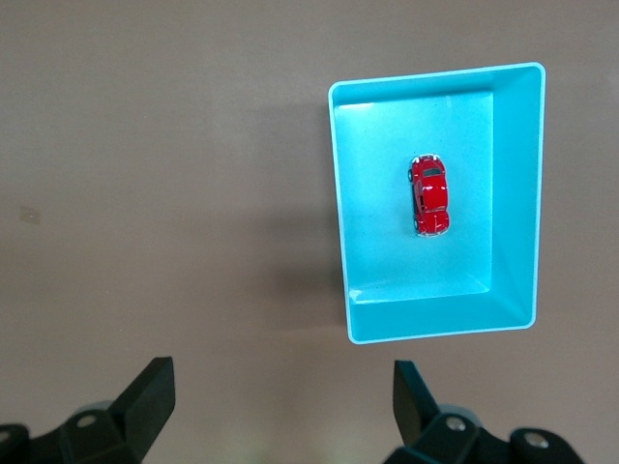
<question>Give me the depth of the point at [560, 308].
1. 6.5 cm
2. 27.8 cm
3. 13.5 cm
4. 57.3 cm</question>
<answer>4</answer>
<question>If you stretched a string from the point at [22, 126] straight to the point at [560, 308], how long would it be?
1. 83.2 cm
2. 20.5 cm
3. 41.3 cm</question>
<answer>1</answer>
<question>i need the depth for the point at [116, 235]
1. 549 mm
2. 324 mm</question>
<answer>1</answer>
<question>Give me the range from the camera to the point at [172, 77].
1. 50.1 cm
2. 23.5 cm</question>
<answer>1</answer>
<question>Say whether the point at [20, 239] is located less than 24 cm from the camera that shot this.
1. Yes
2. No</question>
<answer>2</answer>
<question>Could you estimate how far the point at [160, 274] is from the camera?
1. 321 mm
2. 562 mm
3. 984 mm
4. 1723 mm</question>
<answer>2</answer>
